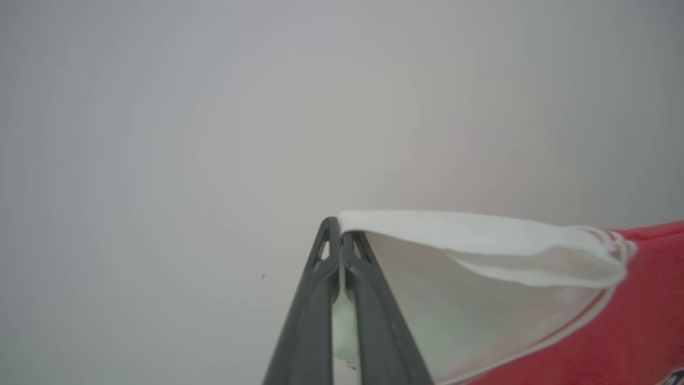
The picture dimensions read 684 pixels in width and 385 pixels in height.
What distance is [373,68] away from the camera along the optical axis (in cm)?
34.8

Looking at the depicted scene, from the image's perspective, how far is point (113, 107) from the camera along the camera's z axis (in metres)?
0.31

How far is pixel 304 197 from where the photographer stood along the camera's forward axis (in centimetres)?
35.9

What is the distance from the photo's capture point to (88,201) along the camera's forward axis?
0.32 metres

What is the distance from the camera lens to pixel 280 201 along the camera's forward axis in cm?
35.4

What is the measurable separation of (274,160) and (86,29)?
27.2 centimetres

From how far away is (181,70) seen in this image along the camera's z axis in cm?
32.3

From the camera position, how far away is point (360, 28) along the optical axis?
342mm

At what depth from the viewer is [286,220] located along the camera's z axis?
360 millimetres

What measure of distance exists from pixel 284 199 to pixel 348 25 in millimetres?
242

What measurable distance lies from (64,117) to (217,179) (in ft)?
0.63

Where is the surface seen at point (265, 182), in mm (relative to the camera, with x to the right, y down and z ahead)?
(-97, -3, 348)

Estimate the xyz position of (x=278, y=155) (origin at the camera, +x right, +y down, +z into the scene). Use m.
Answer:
(-0.079, -0.039, 0.346)

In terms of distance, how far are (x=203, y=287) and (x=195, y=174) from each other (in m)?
0.15

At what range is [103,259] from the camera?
326 mm

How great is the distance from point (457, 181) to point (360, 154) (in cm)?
15.3

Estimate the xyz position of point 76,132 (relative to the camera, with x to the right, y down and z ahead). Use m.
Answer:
(-0.318, -0.064, 0.309)

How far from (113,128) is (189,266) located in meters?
0.20
